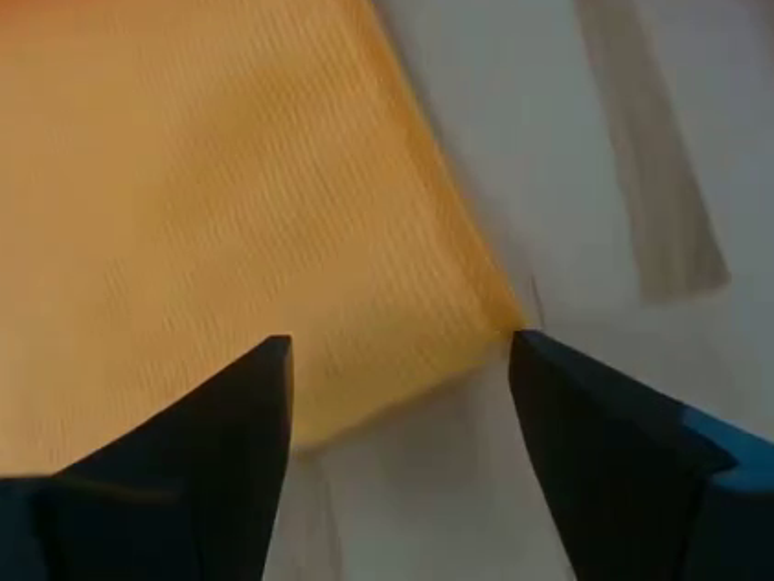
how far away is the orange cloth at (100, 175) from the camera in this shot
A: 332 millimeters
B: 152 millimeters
B

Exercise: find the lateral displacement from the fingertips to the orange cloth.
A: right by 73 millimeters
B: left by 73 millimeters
B

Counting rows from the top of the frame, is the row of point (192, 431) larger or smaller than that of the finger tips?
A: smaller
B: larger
B

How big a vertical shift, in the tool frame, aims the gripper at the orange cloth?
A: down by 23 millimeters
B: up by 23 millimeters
B

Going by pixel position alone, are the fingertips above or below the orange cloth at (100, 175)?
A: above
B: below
B

